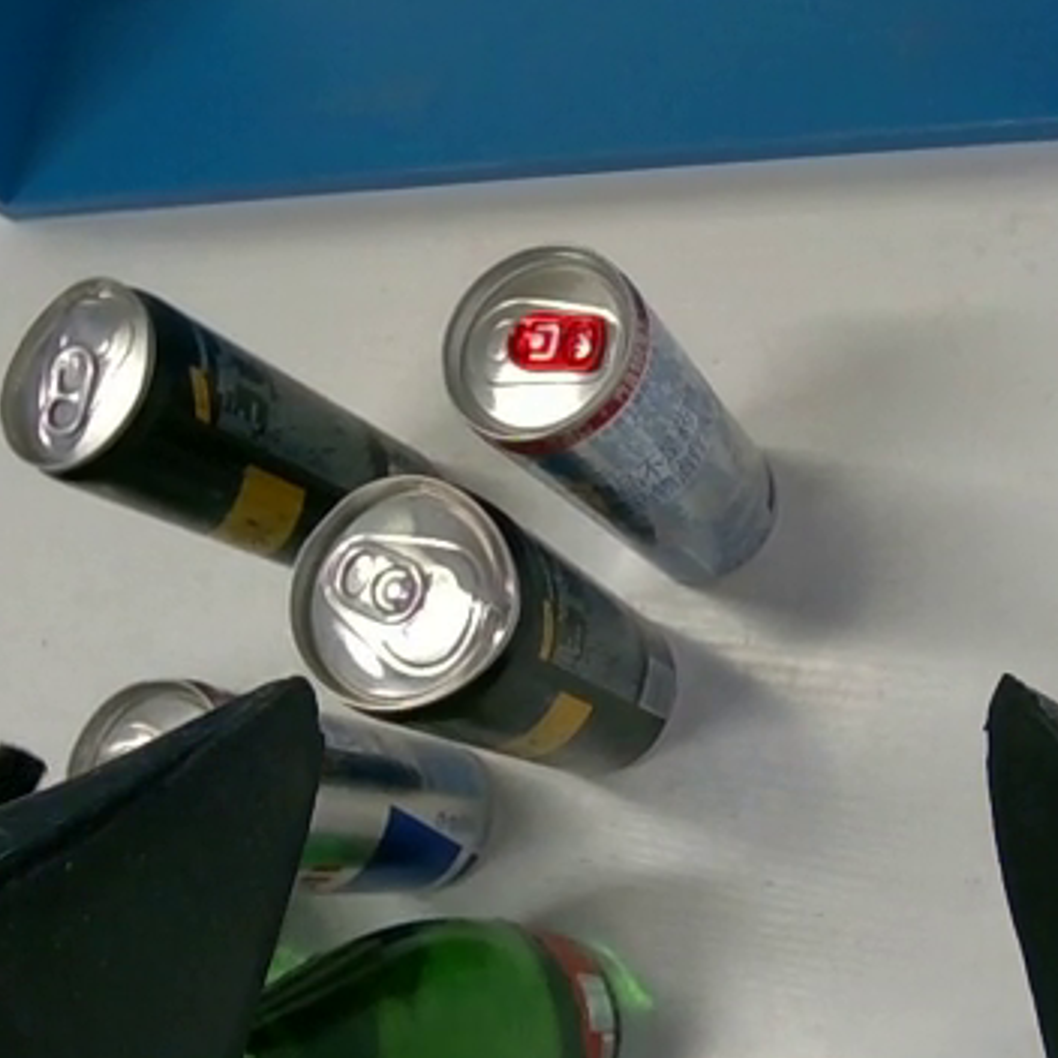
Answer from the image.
- Not the length, the width: how wide is the beverage at (566, 371)? (in centimetres)
- 4.8 cm
- Not the length, the width: how wide is the slim can at (446, 626)? (in centimetres)
- 4.9 cm
- If you measured straight from the beverage at (566, 371) to the slim can at (446, 626) with a ruler, what would you get? (in centimetres)
- 6.8 cm
